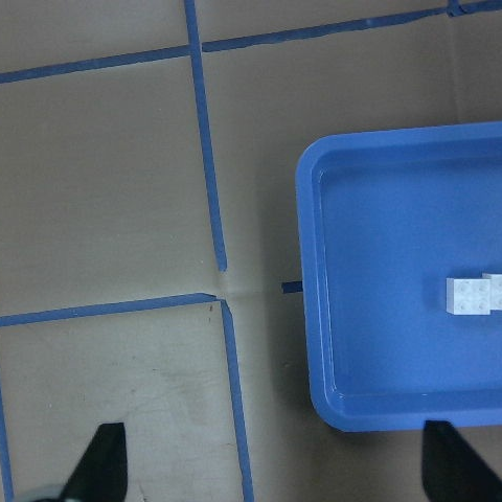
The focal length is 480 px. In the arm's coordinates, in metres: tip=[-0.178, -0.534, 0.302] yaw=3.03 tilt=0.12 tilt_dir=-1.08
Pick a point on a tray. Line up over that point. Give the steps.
Tray: pixel (372, 365)
Where the gripper would land: (273, 308)
Gap right in the picture ≈ 0.095 m
Gap up in the picture ≈ -0.055 m
Picture right, in the arm's axes = (cos(yaw), sin(yaw)) = (cos(3.03), sin(3.03)) = (-0.994, 0.111)
Picture up, in the arm's axes = (-sin(yaw), cos(yaw)) = (-0.111, -0.994)
Move = gap right * picture right + gap up * picture up = 0.095 * (-0.994, 0.111) + (-0.055) * (-0.111, -0.994) = (-0.088, 0.065) m
Goal = tip + move = (-0.178, -0.534) + (-0.088, 0.065) = (-0.266, -0.469) m
Distance to move = sqrt((-0.088)^2 + 0.065^2) = 0.109 m
Already lined up (within 0.02 m)? 0.109 >= 0.02, so no
